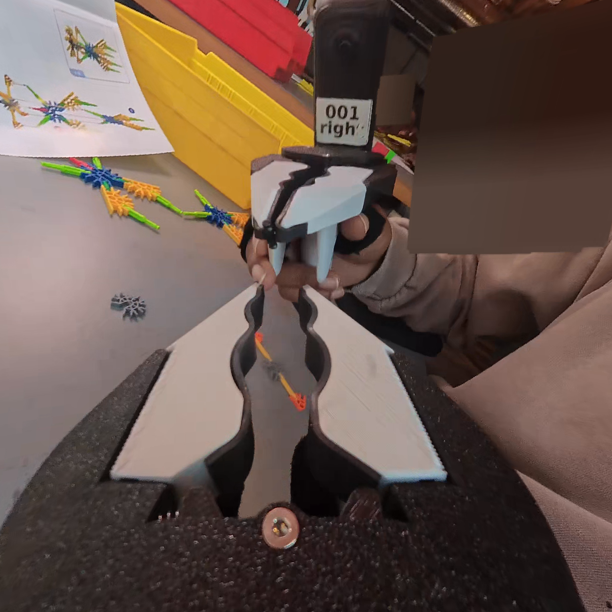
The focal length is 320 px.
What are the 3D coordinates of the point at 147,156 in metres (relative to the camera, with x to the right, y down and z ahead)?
(-0.200, -0.183, 0.399)

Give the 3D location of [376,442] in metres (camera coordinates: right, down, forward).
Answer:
(0.015, 0.030, 0.070)

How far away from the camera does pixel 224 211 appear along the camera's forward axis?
1.359ft

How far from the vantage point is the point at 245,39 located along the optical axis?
25.31 inches

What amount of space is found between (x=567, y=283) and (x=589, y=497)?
220 millimetres

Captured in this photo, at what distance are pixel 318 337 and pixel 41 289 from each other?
7.76 inches

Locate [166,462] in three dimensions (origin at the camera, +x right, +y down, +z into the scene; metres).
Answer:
(-0.029, 0.032, 0.062)

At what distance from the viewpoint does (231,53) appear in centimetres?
63.2

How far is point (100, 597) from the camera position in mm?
40

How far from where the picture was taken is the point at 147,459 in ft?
0.205

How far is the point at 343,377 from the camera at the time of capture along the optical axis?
0.087 meters

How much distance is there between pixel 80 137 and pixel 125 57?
0.128 meters

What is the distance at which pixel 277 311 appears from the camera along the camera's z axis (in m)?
0.325

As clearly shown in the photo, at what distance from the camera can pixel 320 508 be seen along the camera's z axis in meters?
0.192

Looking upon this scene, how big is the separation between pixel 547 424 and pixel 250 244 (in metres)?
0.232

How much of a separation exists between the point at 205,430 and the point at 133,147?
39.3cm

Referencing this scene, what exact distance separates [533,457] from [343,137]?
25.6 cm

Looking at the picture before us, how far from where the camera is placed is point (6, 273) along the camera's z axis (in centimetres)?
18.9
